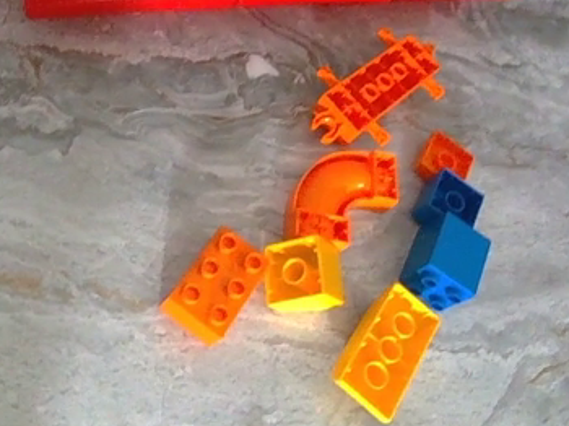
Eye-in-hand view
**If the orange brick near column 207, row 301 and the blue lego near column 443, row 273 were packed in a box in reverse order from how the photo shows them, which side would the blue lego near column 443, row 273 be on, left or right?
A) left B) right**
A)

**If an object sitting exactly at the photo's centre swapped places with the blue lego near column 443, row 273, which way would the blue lego near column 443, row 273 move, left or right?
A) left B) right**
A)

